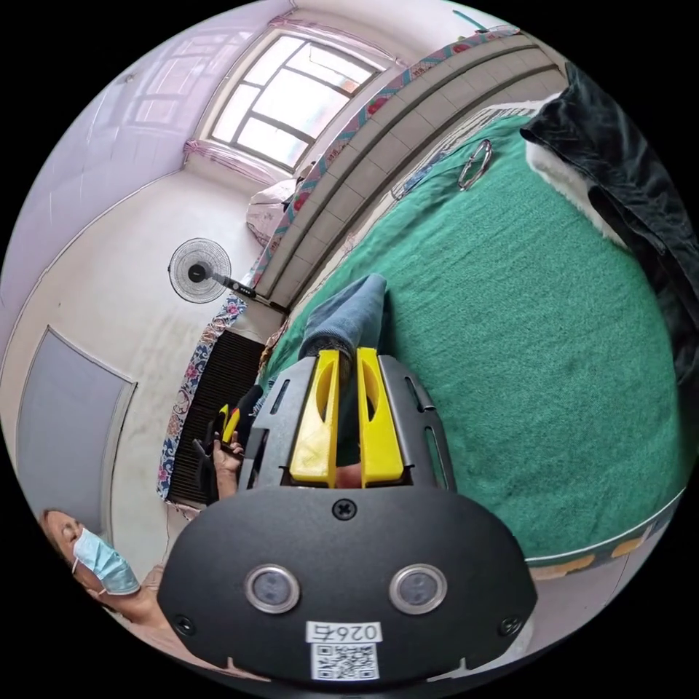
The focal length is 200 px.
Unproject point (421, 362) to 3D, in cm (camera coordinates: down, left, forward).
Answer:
(1.2, -9.3, 26.6)

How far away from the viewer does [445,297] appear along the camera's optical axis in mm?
270

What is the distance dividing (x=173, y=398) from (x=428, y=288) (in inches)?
65.06

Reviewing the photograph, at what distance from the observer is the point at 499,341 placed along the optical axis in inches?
7.29

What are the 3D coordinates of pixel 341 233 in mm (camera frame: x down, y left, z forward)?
(-874, 82, 1349)

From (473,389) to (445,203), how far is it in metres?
0.398

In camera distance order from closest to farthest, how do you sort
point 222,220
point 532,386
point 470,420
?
1. point 532,386
2. point 470,420
3. point 222,220

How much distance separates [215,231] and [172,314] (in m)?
1.302

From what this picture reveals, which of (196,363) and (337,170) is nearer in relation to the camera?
(337,170)

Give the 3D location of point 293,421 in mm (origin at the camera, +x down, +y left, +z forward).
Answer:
(27, 23, 75)

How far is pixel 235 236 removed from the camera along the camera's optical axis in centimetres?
206.1

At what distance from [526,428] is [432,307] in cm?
20.3

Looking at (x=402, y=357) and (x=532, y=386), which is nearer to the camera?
(x=532, y=386)

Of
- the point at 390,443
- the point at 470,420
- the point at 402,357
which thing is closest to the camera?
the point at 390,443

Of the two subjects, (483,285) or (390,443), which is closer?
(390,443)

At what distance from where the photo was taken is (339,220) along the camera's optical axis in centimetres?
126.7

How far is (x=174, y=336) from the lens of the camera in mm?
1246

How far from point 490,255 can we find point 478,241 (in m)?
0.040

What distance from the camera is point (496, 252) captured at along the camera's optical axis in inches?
8.46

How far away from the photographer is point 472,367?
0.202 metres

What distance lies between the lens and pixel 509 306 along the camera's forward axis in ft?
0.610

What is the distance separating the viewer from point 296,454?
0.065 m

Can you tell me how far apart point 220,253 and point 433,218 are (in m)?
1.358
